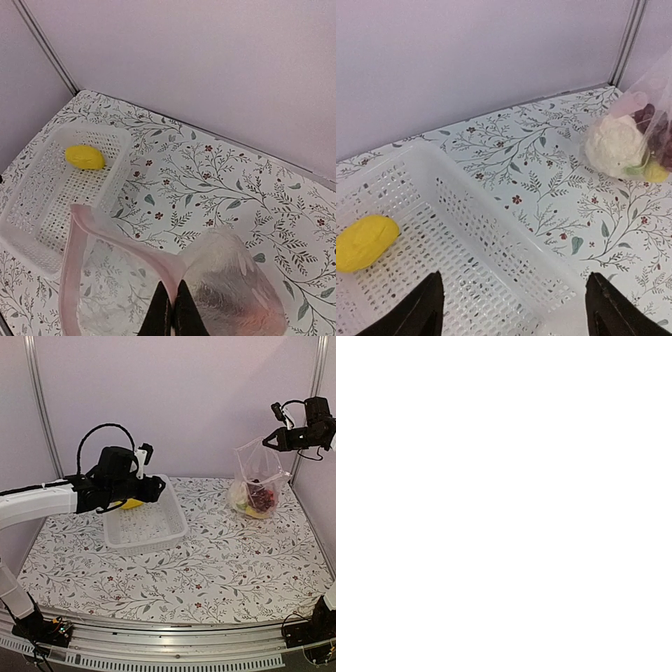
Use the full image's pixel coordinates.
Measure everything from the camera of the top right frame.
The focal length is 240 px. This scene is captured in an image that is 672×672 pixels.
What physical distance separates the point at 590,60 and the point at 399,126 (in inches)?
21.29

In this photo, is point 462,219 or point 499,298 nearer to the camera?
point 499,298

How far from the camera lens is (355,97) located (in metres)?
0.372

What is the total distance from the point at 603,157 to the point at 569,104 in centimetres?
27.4

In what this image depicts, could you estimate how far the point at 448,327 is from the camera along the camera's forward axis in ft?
0.870

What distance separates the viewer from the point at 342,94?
0.354 meters

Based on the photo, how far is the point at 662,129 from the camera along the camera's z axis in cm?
29.7

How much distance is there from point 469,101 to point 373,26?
0.271 metres

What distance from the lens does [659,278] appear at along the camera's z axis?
1.026ft

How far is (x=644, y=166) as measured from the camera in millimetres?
343

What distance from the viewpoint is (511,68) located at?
1.680ft

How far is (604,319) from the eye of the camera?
7.1 cm

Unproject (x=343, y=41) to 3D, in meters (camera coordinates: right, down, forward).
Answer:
(-0.264, -0.204, 0.290)

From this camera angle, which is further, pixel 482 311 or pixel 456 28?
pixel 456 28

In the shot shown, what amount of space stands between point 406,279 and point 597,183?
0.372m

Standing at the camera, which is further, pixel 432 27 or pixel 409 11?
pixel 432 27

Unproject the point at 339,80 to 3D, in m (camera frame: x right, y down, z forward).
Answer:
(-0.291, -0.151, 0.332)
